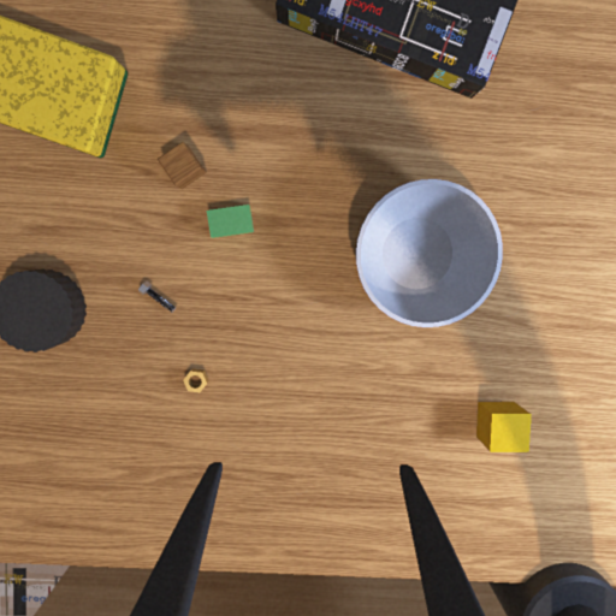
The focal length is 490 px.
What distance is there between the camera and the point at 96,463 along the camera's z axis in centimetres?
40.0

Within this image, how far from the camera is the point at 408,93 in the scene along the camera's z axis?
1.206 feet

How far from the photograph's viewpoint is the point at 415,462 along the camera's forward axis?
0.40 meters

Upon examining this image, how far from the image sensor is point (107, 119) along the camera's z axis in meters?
0.35

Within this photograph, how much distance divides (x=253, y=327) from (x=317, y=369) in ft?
0.20

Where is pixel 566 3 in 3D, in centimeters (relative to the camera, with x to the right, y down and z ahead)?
(19.2, -22.6, 36.1)

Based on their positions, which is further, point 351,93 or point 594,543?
point 594,543

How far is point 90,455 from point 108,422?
0.102ft

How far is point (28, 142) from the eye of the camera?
1.208 feet

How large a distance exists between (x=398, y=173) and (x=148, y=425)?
0.28 meters

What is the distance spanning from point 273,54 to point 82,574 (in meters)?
0.84

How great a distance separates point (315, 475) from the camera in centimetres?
40.4

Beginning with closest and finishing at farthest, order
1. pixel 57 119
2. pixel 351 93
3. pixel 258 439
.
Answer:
pixel 57 119 → pixel 351 93 → pixel 258 439

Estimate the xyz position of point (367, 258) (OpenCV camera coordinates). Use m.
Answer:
(0.044, -0.037, 0.365)

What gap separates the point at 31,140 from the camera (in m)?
0.37

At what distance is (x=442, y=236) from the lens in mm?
377

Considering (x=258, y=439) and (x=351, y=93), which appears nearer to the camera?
(x=351, y=93)
